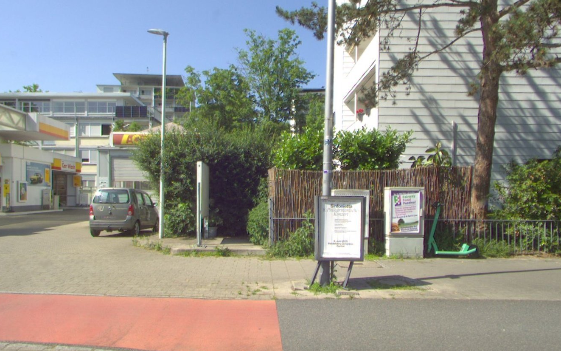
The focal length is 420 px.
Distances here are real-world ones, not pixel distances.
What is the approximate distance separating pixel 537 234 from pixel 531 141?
22.9 feet

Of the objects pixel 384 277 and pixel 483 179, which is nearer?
pixel 384 277

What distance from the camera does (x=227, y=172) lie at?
11307 millimetres

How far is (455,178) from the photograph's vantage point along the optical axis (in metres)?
9.50

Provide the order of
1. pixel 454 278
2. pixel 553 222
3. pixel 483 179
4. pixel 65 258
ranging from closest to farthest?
1. pixel 454 278
2. pixel 65 258
3. pixel 553 222
4. pixel 483 179

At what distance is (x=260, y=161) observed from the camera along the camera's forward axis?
455 inches

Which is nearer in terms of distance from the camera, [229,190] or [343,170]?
[343,170]

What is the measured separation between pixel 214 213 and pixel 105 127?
41341 millimetres

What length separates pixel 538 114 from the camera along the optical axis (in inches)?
607

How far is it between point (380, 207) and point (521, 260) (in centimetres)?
308

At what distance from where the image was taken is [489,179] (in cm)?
1279

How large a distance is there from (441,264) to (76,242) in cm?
966

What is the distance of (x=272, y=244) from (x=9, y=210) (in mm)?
22958

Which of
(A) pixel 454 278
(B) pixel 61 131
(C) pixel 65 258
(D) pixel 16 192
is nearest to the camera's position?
(A) pixel 454 278

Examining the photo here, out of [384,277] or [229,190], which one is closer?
[384,277]

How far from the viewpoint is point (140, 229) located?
14.3 meters

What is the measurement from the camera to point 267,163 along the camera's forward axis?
11.7 m

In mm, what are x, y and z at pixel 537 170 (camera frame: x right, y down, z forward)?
(6002, -101, 10188)

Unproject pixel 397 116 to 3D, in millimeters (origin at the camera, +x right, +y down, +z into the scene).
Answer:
(4123, -2004, 15263)

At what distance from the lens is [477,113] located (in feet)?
50.3

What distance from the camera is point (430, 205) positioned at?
9390 mm

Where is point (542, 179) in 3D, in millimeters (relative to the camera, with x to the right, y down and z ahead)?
(6130, 117, 10225)

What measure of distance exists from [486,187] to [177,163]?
903cm
